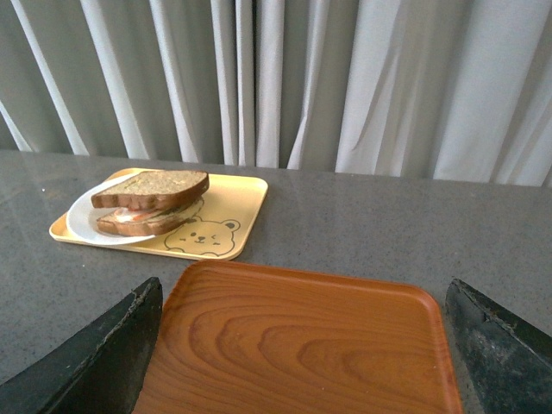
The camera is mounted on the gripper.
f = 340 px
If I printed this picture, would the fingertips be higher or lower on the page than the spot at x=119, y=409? Higher
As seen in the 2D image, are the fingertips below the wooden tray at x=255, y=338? No
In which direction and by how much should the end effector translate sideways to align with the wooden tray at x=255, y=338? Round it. Left 3 cm
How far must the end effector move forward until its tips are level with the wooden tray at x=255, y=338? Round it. 17 cm
